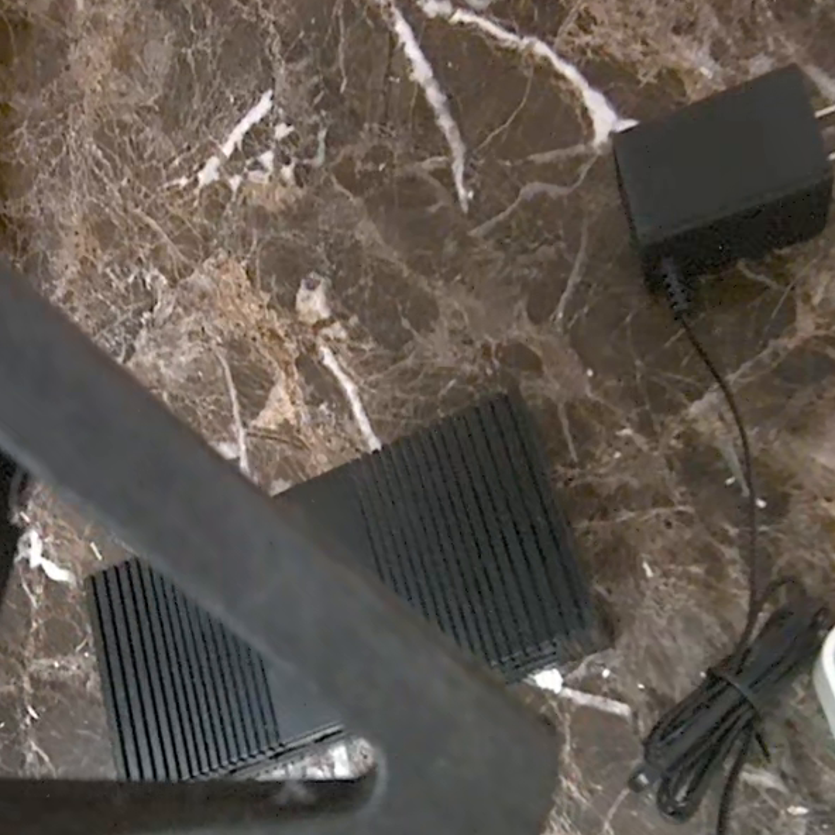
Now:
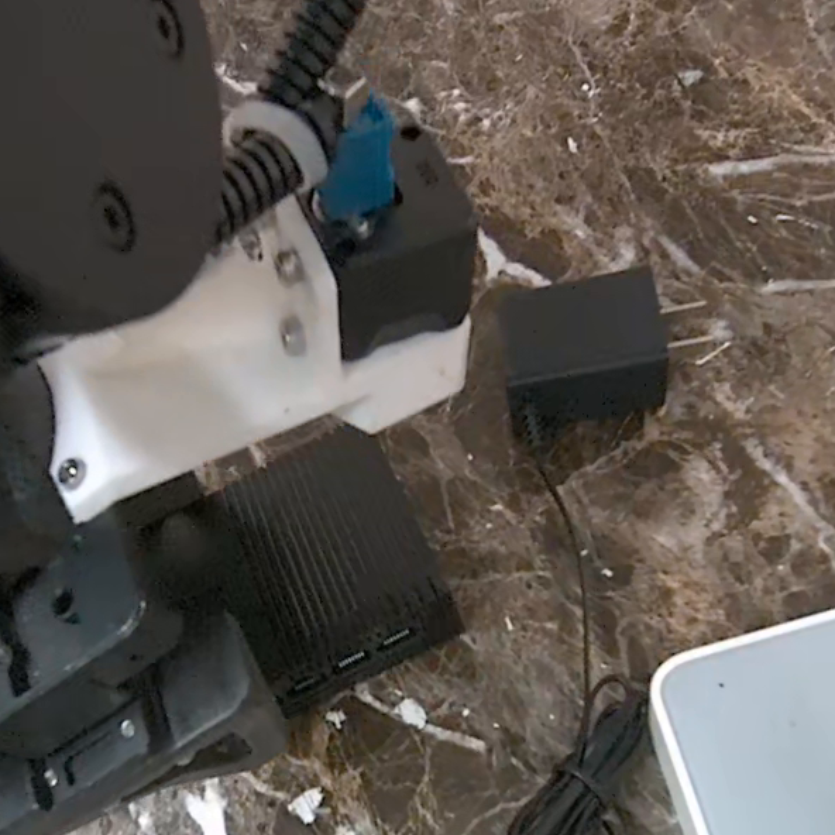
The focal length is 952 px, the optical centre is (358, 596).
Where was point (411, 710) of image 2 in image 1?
[545, 674]
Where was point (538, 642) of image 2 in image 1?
[682, 590]
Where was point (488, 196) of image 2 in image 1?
[589, 33]
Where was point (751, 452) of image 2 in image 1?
out of view
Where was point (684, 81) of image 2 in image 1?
out of view
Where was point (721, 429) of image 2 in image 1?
out of view
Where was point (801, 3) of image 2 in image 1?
out of view
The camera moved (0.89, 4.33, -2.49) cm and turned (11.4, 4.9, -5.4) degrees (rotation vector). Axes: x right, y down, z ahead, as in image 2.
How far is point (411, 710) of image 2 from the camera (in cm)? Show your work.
In image 1: (545, 674)
Lens distortion: small
Corrected for the turn = (545, 674) rotated by (-11.4, -4.9, 5.4) degrees = (450, 882)
Disparity in y = 882 - 710 = 172 px
Pixels from centre = 882 - 596 = 286 px
Depth = (focal length * move down - pixels from centre * move ahead) / disparity = (952 * 4.33 - 286 * (-2.49)) / 172 = (4122.16 - (-712.14)) / 172 = 4834.3 / 172 = 28.1 cm
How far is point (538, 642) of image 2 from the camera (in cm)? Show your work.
In image 1: (682, 590)
Lens distortion: small
Corrected for the turn = (682, 590) rotated by (-11.4, -4.9, 5.4) degrees = (590, 806)
Disparity in y = 806 - 642 = 164 px
Pixels from centre = 806 - 596 = 210 px
Depth = (focal length * move down - pixels from centre * move ahead) / disparity = (952 * 4.33 - 210 * (-2.49)) / 164 = (4122.16 - (-522.9)) / 164 = 4645.06 / 164 = 28.3 cm
